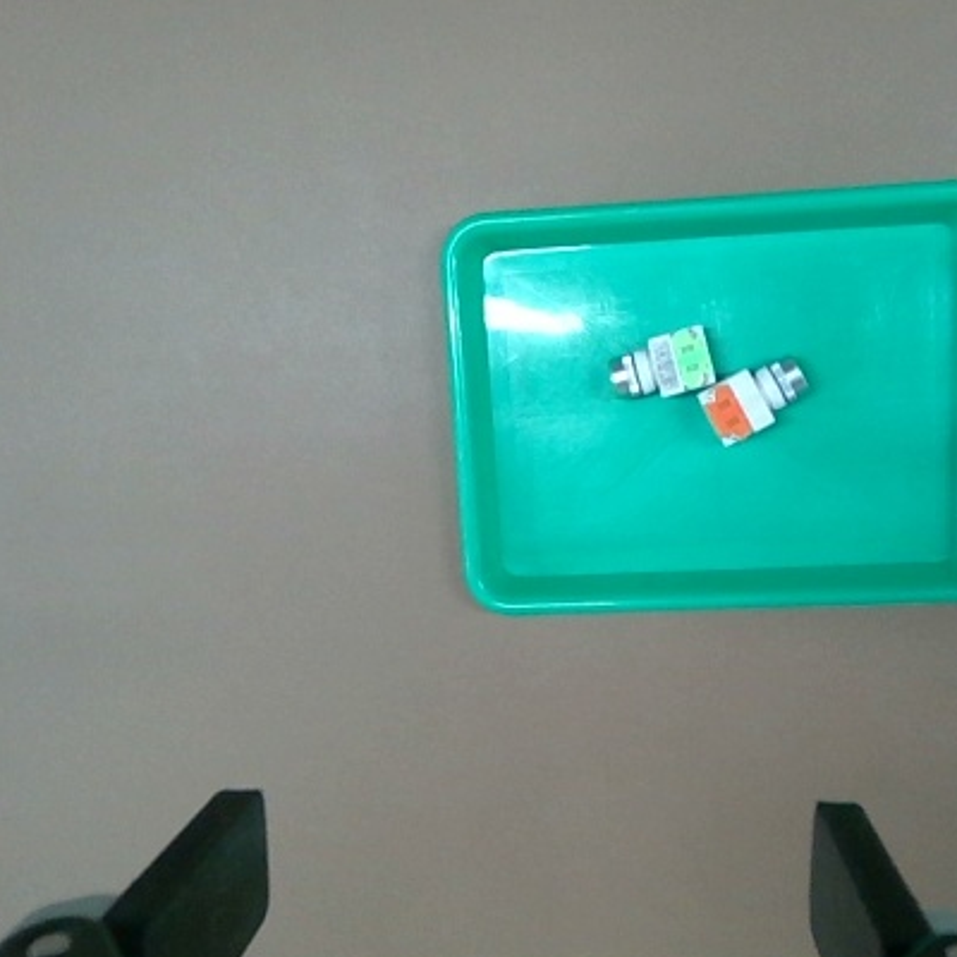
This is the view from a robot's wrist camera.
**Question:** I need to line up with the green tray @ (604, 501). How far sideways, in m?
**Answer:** I'd say 0.013 m to the right.

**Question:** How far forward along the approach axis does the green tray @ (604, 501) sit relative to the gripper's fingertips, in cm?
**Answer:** About 44.8 cm, forward only.

